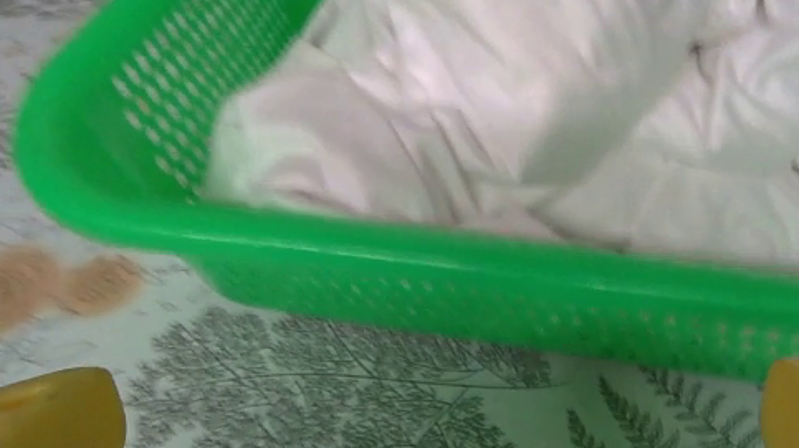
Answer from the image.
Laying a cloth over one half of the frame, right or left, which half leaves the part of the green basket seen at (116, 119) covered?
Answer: left
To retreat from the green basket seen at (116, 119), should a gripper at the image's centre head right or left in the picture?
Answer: right
